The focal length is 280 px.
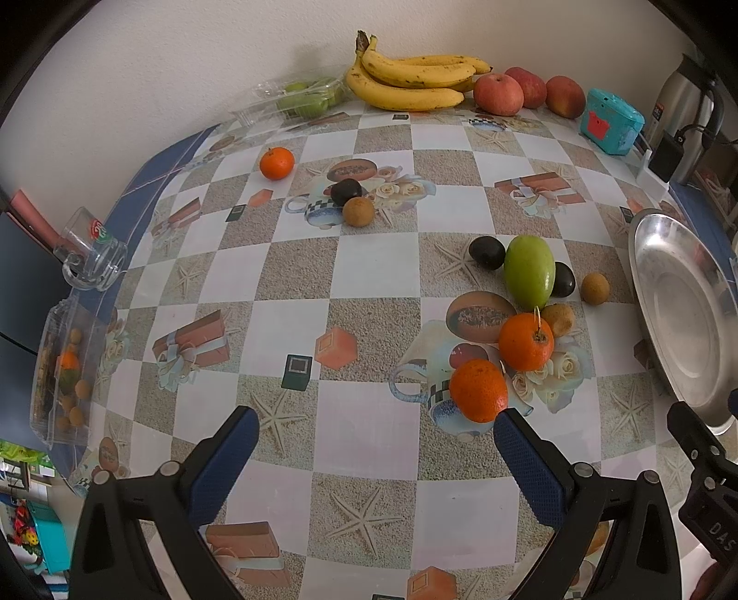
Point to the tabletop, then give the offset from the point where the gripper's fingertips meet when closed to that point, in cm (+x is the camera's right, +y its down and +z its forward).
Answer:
[369, 259], offset (-0.3, -8.6, 8.8)

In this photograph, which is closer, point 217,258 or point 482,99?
point 217,258

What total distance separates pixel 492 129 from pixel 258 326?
0.35 meters

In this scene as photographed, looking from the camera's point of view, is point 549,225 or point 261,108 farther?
point 261,108

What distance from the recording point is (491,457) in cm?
15.1

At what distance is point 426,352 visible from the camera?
0.18 metres

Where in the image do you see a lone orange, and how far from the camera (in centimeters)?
[277,163], 25.7 centimeters

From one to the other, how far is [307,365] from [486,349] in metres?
0.12

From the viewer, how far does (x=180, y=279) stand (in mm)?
247

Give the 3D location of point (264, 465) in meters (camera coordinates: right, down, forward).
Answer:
(-0.074, 0.096, 0.166)

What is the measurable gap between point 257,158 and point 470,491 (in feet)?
1.37

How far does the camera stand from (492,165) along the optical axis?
246 mm

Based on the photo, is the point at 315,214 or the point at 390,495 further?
the point at 315,214

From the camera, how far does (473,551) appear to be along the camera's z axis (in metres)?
0.13

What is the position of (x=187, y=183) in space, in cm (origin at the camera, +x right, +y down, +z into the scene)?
(-27.5, -20.8, 31.3)

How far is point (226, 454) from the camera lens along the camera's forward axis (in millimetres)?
77

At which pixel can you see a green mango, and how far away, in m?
[528,271], 0.161 m

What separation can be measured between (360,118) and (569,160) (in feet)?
0.91

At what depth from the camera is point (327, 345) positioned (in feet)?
0.64

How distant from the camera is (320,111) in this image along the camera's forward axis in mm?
326
